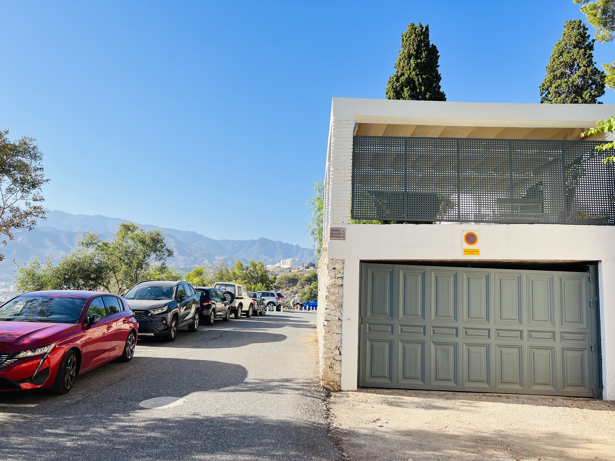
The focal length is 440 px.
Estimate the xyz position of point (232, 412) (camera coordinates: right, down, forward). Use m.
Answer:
(-1.01, 2.46, 5.93)

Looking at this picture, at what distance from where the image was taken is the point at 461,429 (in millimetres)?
5812

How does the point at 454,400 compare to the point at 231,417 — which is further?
the point at 454,400

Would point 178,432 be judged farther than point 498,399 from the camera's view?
No

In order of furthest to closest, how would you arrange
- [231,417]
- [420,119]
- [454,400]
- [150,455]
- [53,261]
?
[53,261] → [420,119] → [454,400] → [231,417] → [150,455]

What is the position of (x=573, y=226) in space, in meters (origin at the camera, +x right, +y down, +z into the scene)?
(4.85, -0.07, 8.01)

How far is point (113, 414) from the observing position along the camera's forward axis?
18.5ft

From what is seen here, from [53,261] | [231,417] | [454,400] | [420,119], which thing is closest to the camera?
[231,417]

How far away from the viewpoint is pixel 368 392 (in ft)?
24.8

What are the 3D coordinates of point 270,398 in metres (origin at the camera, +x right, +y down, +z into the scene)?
(-0.57, 2.58, 6.76)

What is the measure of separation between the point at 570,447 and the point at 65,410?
6327 mm

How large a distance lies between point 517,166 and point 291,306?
4216 cm

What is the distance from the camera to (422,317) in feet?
26.2

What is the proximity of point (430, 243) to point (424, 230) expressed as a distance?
0.84 ft

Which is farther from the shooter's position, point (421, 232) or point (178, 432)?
point (421, 232)

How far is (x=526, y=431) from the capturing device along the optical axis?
19.2 ft

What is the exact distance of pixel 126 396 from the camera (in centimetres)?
652

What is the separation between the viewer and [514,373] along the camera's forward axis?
7.91m

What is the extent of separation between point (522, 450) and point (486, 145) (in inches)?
217

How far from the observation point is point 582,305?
8.05 meters

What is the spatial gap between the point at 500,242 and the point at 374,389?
3502mm

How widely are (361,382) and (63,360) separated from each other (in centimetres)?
481

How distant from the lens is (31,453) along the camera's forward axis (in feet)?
14.0
